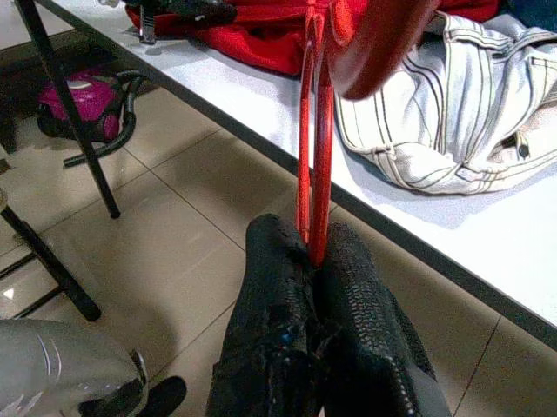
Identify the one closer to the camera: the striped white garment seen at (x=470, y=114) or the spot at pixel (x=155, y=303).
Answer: the striped white garment seen at (x=470, y=114)
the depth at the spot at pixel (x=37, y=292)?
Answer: approximately 869 mm
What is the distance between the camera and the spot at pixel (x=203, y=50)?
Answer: approximately 306 mm
